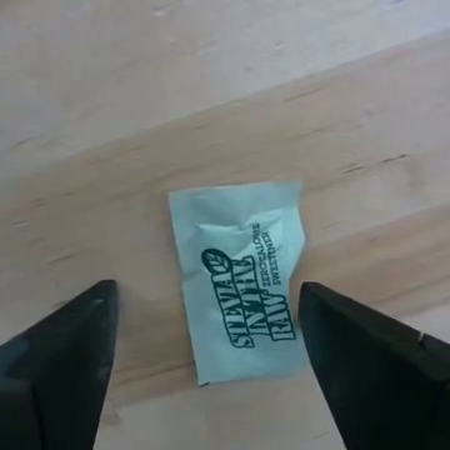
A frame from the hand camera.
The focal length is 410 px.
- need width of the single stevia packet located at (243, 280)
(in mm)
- 29 mm
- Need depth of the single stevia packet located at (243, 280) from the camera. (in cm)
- 10.8 cm
